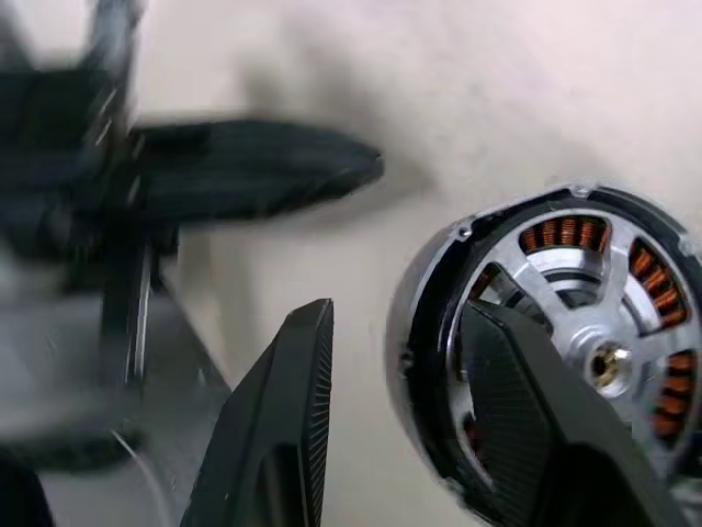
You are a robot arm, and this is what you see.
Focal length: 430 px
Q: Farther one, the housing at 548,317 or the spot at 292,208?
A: The spot at 292,208 is farther.
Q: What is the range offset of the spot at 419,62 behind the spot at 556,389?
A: Estimated 4.3 inches.
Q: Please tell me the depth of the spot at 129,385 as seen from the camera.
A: Maybe 4.9 inches.
